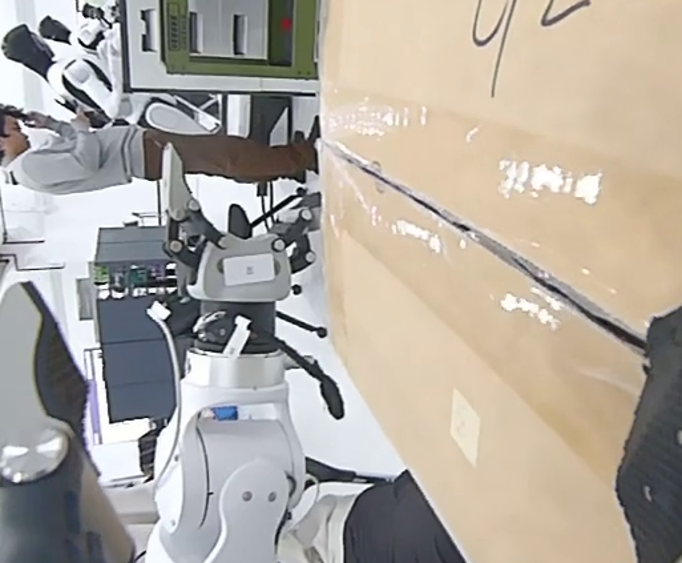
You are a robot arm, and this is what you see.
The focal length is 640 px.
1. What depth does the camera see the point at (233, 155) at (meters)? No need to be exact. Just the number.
2.81
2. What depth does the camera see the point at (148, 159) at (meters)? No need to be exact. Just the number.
2.64
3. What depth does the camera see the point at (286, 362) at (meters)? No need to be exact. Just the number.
0.50
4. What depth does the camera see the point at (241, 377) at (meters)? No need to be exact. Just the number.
0.47
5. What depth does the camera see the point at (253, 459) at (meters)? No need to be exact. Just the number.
0.45
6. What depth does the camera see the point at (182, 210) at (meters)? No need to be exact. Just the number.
0.49
